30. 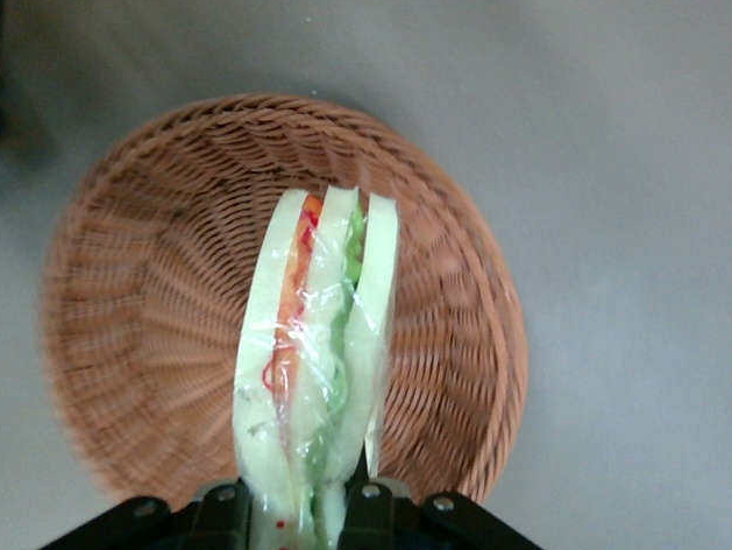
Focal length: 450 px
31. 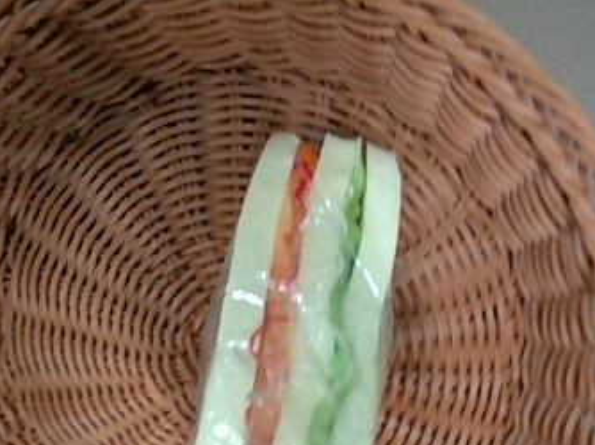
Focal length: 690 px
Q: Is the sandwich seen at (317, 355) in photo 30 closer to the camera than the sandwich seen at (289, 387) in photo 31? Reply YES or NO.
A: YES.
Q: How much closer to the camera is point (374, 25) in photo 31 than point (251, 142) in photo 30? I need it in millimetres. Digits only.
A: 35
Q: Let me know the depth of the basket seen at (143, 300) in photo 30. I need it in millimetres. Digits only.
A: 313
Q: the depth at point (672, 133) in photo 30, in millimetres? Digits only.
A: 254
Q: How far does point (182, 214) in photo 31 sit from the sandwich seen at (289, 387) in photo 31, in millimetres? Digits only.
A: 114
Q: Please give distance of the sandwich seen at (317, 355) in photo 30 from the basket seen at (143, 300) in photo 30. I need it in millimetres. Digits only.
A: 239
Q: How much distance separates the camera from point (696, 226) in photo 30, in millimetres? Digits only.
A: 258
